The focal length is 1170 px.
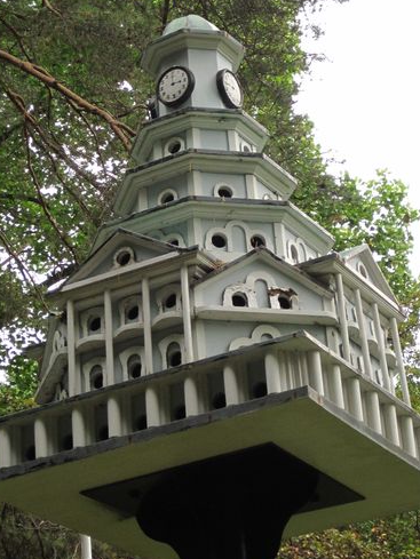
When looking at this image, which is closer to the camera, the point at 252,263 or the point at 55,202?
the point at 252,263

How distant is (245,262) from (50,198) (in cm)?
1026

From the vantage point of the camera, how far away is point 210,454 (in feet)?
19.4

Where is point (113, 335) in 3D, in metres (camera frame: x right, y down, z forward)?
(-0.53, 0.31, 6.50)

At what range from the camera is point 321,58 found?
580 inches

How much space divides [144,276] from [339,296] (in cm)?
109

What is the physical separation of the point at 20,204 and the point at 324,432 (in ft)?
36.7

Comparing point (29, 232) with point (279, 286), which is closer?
point (279, 286)

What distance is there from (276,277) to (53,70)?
10.1 meters

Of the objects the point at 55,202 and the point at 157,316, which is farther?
the point at 55,202

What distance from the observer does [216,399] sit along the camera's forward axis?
5.96 metres

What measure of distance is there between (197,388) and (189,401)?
0.11 m

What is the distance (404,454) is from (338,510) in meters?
0.87

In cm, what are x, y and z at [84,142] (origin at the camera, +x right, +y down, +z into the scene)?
(-140, -152, 1299)

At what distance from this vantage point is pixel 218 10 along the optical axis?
11.2 m

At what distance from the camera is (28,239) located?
48.2 feet

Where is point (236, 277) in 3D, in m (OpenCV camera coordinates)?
(0.15, -0.01, 6.46)

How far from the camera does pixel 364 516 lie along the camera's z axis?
6981 millimetres

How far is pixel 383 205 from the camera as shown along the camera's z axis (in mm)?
19375

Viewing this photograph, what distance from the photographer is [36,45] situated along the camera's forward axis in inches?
427

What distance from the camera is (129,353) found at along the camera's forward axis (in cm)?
654
